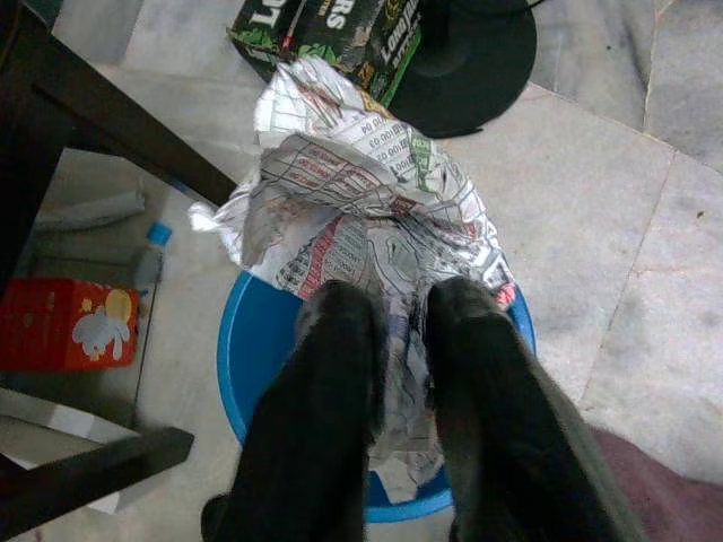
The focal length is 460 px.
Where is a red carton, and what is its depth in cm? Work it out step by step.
Pixel: (61, 324)
Edges: (69, 279), (69, 369)
Span in pixels = 369 - 279 = 90 px
True span ≈ 11.2 cm
Depth = focal length · true span / span in pixels = 460 · 11.2 / 90 = 57.2 cm
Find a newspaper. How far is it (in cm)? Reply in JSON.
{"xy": [353, 198], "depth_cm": 10.5}
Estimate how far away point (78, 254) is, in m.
0.744
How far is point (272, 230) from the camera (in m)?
0.115
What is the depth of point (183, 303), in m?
0.695
